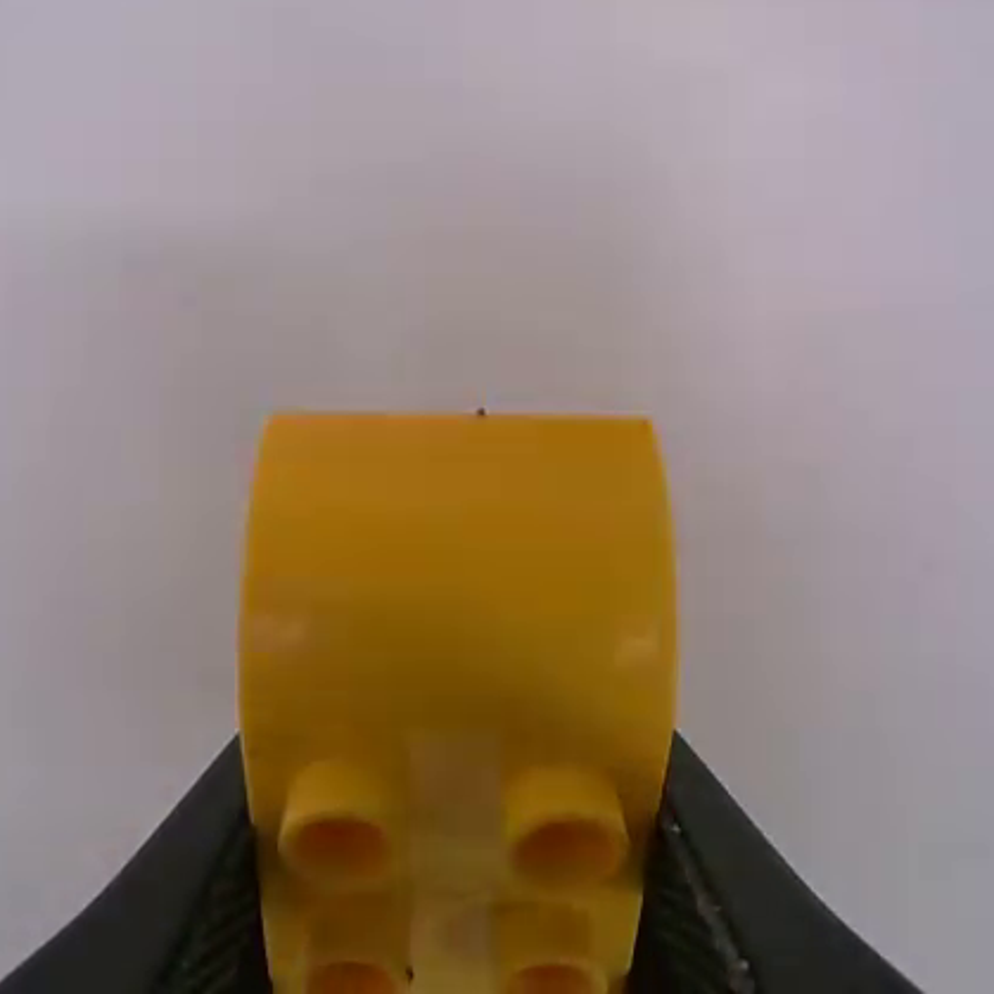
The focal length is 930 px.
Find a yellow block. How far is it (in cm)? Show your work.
Position in the image: (459, 613)
Edge pixels: (243, 704), (674, 704)
Apparent size = 674 - 243 = 431 px
Actual size ≈ 3.3 cm
Distance from the camera = focal length × actual size / apparent size = 930 × 3.3 / 431 = 7.1 cm
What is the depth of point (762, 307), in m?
0.11
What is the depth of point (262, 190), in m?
0.12
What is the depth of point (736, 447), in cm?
11.8
